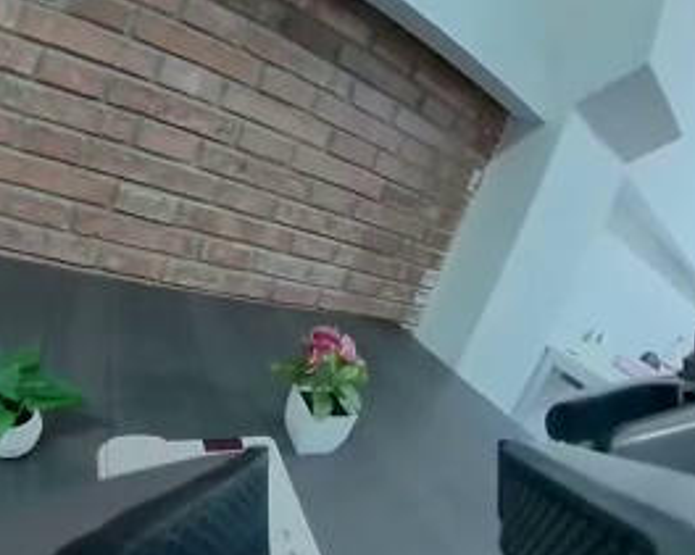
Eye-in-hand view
- farther of pixel x=525, y=6 and pixel x=27, y=209: pixel x=525, y=6
- camera depth of pixel x=464, y=453 (cm): 61
- camera distance pixel x=230, y=235 minus pixel x=154, y=372 (cm): 28
- pixel x=125, y=177 z distance from camera (cm): 65
- pixel x=651, y=127 depth from viewpoint (cm): 89
- pixel x=125, y=177–pixel x=154, y=372 distance (cm): 36
